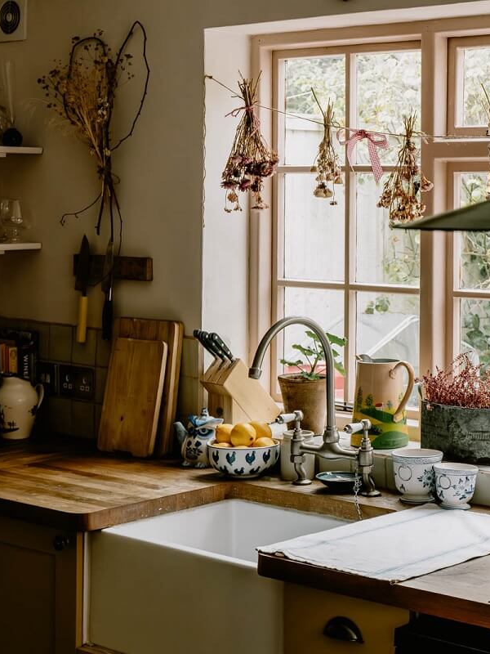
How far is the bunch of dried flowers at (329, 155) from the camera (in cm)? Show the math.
Edge pixels: (328, 100), (330, 205)
Actual size ~ 30.0 cm
Size in pixels = sqrt((330 - 328)**2 + (205 - 100)**2) = 105 px
Focal length ~ 1070 px
Distance = focal length * actual size / size in pixels = 1070 * 30.0 / 105 = 305.7 cm
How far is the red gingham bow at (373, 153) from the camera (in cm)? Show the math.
Edge pixels: (377, 133), (377, 183)
Actual size ~ 14.4 cm
Size in pixels = 183 - 133 = 50 px
Distance = focal length * actual size / size in pixels = 1070 * 14.4 / 50 = 308.2 cm
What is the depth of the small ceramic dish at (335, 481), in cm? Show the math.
Edge pixels: (316, 478), (358, 479)
Actual size ~ 11.7 cm
Size in pixels = sqrt((358 - 316)**2 + (479 - 478)**2) = 42 px
Distance = focal length * actual size / size in pixels = 1070 * 11.7 / 42 = 298.1 cm
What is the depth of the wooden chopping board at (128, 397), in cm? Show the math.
Edge pixels: (140, 339), (124, 453)
Actual size ~ 36.7 cm
Size in pixels = sqrt((140 - 124)**2 + (453 - 339)**2) = 115 px
Distance = focal length * actual size / size in pixels = 1070 * 36.7 / 115 = 341.5 cm
